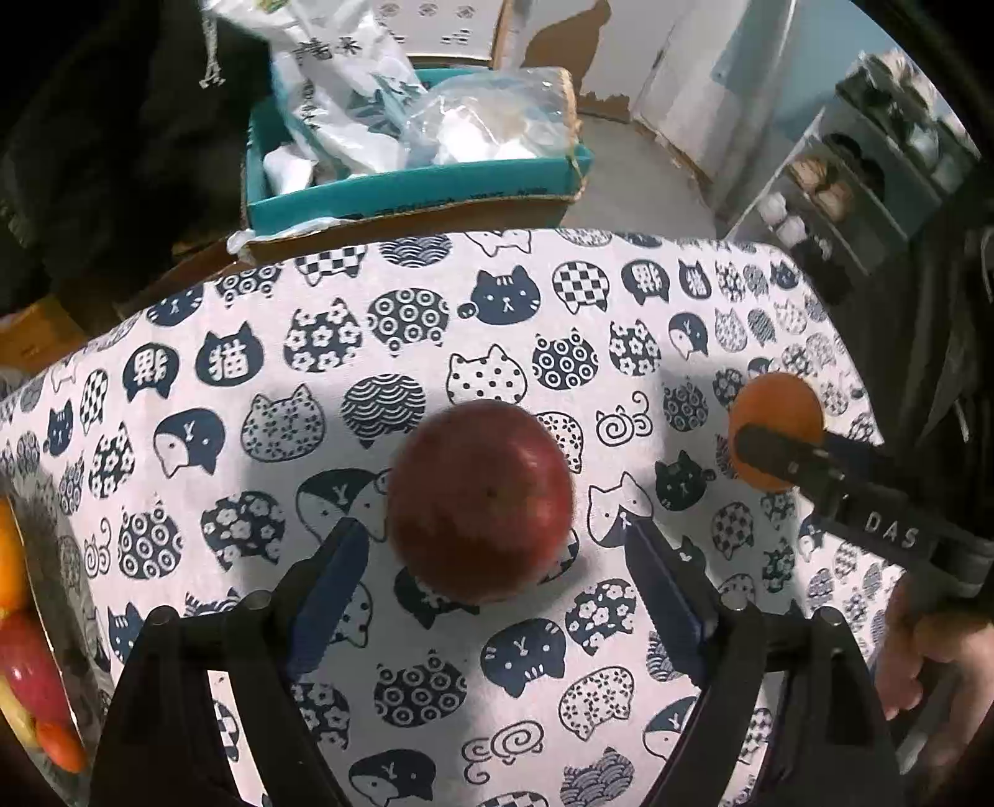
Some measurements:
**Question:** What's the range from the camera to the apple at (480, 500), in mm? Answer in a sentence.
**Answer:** In this image, the depth of the apple at (480, 500) is roughly 115 millimeters.

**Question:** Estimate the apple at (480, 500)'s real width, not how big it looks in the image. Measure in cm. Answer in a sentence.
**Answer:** The real-world width of the apple at (480, 500) is close to 6.5 centimeters.

